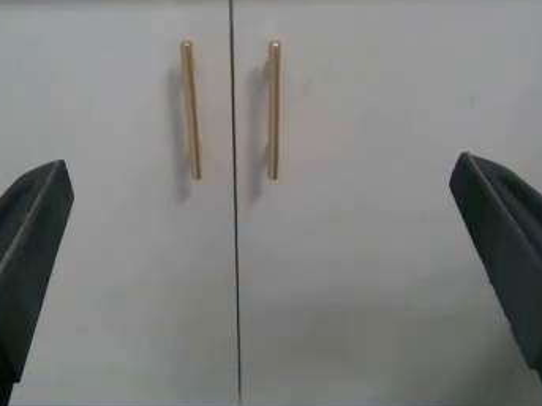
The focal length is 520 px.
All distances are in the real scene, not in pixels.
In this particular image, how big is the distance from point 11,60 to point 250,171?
0.27 m

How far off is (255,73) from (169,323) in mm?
379

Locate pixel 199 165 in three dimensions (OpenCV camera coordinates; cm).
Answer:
(-7.4, -4.0, 53.4)

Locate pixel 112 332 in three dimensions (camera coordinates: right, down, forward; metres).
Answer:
(-0.223, 0.183, 0.714)

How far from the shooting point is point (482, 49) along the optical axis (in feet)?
1.66

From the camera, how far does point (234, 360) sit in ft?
2.51

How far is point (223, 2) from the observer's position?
1.513 ft

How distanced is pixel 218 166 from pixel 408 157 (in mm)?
207

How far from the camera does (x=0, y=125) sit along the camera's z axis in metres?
0.52

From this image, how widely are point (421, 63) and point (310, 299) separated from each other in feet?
1.10

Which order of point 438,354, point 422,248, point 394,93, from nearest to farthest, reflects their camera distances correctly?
point 394,93, point 422,248, point 438,354

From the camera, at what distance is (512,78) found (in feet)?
1.73

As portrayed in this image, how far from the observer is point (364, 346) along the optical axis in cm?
75.8

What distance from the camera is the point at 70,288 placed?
0.66 meters

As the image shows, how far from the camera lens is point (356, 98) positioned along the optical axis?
0.53m

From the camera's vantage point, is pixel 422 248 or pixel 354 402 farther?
pixel 354 402

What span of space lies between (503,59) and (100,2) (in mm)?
385

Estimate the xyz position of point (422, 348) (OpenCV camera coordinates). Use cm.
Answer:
(21.8, 21.0, 76.5)

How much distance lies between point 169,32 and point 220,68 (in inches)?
2.33

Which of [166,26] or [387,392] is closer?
[166,26]

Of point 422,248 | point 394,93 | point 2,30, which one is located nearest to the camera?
point 2,30

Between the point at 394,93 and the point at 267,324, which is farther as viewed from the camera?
the point at 267,324

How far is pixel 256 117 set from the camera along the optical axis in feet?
1.75
